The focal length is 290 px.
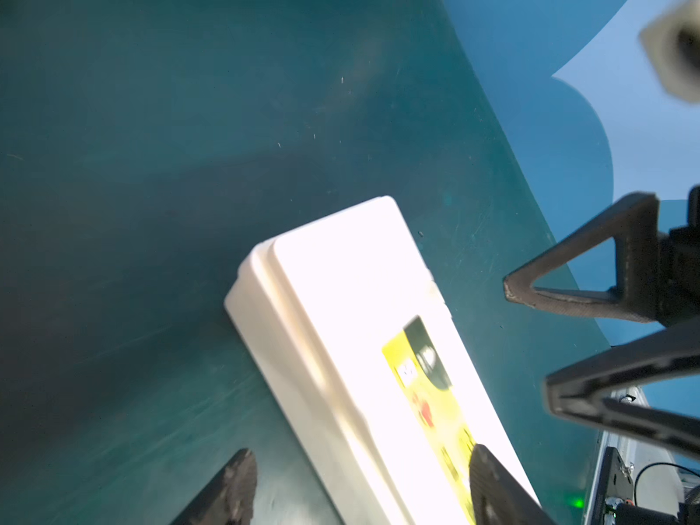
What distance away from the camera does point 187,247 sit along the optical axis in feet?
0.57

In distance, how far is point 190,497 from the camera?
0.14 meters

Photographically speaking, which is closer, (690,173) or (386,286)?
(386,286)

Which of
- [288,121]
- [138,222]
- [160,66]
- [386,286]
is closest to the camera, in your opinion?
[386,286]

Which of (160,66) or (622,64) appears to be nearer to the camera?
(160,66)

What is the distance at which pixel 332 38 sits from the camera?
29.3 centimetres

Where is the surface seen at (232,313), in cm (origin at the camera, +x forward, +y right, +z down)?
(17.4, -6.8, 2.8)

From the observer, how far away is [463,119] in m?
0.40

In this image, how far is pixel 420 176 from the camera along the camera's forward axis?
311mm

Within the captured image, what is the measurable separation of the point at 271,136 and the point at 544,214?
442mm

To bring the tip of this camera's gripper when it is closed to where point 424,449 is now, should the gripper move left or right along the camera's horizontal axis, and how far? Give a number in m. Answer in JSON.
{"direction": "right", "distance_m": 0.029}

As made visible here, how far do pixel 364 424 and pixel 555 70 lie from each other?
494 millimetres

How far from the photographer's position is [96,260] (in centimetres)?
15.2

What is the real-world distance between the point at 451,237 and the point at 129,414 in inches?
11.32

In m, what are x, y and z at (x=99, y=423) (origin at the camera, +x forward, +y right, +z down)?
(0.135, -0.114, 0.069)

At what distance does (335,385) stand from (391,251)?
0.217ft

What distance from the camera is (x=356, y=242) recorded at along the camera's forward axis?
13.9 centimetres

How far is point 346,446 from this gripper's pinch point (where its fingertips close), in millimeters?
40

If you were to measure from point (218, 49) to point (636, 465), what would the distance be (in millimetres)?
699

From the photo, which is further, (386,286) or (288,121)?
(288,121)

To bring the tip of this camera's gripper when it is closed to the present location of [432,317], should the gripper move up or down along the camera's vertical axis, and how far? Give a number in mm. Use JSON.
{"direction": "up", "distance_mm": 29}

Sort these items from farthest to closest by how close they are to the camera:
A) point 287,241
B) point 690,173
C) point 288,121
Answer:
point 690,173 > point 288,121 > point 287,241

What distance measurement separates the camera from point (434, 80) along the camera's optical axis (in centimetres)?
37.9

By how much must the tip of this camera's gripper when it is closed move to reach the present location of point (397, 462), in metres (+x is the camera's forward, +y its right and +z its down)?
(0.025, 0.015, 0.021)

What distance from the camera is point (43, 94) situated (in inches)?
6.35

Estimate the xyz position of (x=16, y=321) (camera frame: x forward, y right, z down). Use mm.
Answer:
(132, -143, 24)

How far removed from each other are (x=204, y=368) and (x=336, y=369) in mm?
88
